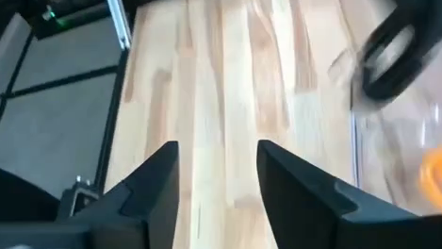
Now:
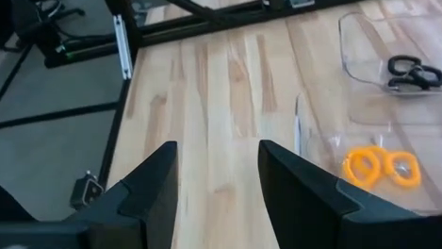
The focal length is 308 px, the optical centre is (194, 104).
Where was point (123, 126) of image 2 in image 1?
[122, 112]
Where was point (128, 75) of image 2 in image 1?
[126, 45]
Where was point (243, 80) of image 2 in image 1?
[269, 45]
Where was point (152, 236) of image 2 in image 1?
on the gripper
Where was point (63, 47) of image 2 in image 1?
[52, 13]
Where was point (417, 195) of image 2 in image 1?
out of view
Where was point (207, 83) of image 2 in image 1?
[222, 51]
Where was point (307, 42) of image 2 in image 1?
out of view
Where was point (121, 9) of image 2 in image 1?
out of view
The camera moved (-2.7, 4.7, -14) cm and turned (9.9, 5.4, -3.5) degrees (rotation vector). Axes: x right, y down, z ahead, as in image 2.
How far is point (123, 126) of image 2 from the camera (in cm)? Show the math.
Match in image 1: (122, 112)
Lens distortion: small
Corrected for the turn = (122, 112) rotated by (-9.9, -5.4, 3.5) degrees = (87, 161)
Shift in x = 87 - 123 = -36 px
Pixels from centre = 87 - 194 = -107 px
Depth = (focal length * move right - pixels from centre * move ahead) / shift = (308 * (-2.7) - (-107) * (-14)) / (-36) = (-831.6 - 1498) / (-36) = -2329.6 / (-36) = 64.7 cm
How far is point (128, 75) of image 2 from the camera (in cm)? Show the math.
Match in image 1: (126, 45)
Lens distortion: small
Corrected for the turn = (126, 45) rotated by (-9.9, -5.4, 3.5) degrees = (99, 93)
Shift in x = 99 - 128 = -29 px
Pixels from centre = 99 - 194 = -95 px
Depth = (focal length * move right - pixels from centre * move ahead) / shift = (308 * (-2.7) - (-95) * (-14)) / (-29) = (-831.6 - 1330) / (-29) = -2161.6 / (-29) = 74.5 cm
